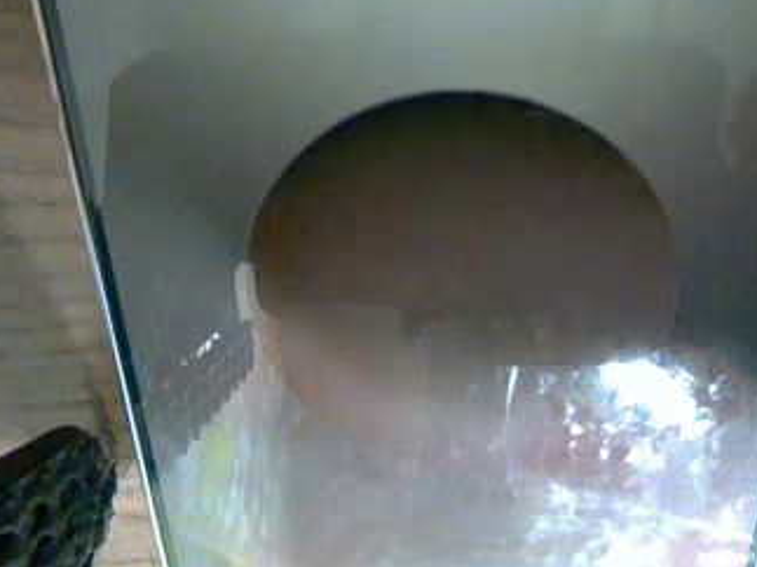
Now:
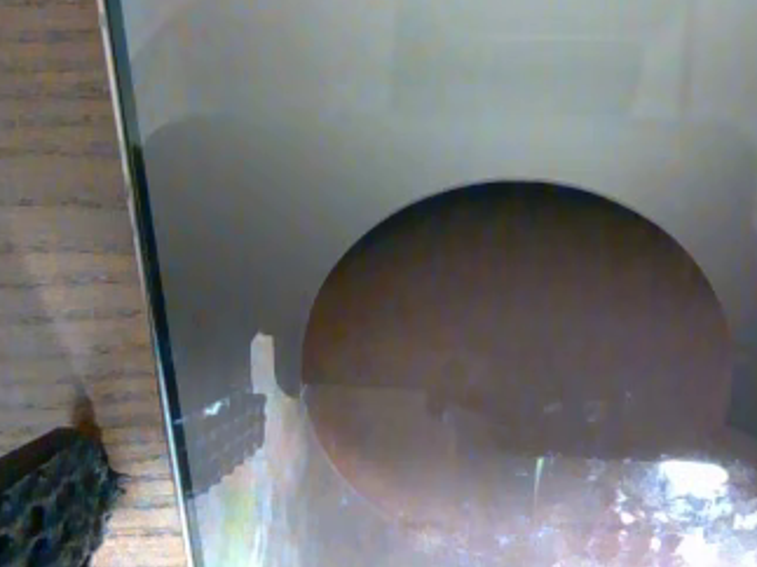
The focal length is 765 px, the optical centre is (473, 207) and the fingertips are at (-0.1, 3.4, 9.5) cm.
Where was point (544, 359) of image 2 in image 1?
[495, 274]
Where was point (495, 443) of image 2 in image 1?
[445, 360]
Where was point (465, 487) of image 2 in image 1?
[415, 403]
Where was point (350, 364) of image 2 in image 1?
[296, 281]
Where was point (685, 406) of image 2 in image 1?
[632, 319]
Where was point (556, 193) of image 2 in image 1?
[501, 103]
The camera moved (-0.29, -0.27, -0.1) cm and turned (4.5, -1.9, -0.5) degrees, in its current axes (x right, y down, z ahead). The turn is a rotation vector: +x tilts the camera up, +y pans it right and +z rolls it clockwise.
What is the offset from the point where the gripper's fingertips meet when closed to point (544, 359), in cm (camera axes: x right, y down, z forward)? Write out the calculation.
Match in image 1: (495, 274)
Lens distortion: small
Without the rotation = (495, 274) rotated by (-4.5, 1.9, 0.5) degrees = (520, 336)
Disparity in x = 520 − 544 = -24 px
Pixels from centre = 520 − 473 = 47 px
Depth = (focal length × move right − pixels from centre × move ahead) / disparity = (765 × (-0.29) − 47 × (-0.1)) / (-24) = (-221.85 − (-4.7)) / (-24) = -217.15 / (-24) = 9.0 cm
Right of the camera = (x − centre x) × depth / focal length = (544 − 473) × 9.0 / 765 = 0.8 cm
Down from the camera = (y − centre y) × depth / focal length = (359 − 207) × 9.0 / 765 = 1.8 cm
From the fingertips = (right, down, depth) − fingertips = (0.8, 1.8, 9.0) − (-0.1, 3.4, 9.5) = (0.9, -1.6, -0.5) cm
Would closing now pinch that exact spot? maybe
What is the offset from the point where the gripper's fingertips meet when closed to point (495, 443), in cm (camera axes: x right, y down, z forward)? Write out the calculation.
Match in image 1: (445, 360)
Lens distortion: small
Without the rotation = (445, 360) rotated by (-4.5, 1.9, 0.5) degrees = (468, 423)
Disparity in x = 468 − 495 = -27 px
Pixels from centre = 468 − 473 = -5 px
Depth = (focal length × move right − pixels from centre × move ahead) / disparity = (765 × (-0.29) − (-5) × (-0.1)) / (-27) = (-221.85 − 0.5) / (-27) = -222.35 / (-27) = 8.2 cm
Right of the camera = (x − centre x) × depth / focal length = (495 − 473) × 8.2 / 765 = 0.2 cm
Down from the camera = (y − centre y) × depth / focal length = (443 − 207) × 8.2 / 765 = 2.5 cm
From the fingertips = (right, down, depth) − fingertips = (0.2, 2.5, 8.2) − (-0.1, 3.4, 9.5) = (0.3, -0.9, -1.3) cm
Would closing now pinch that exact spot? maybe
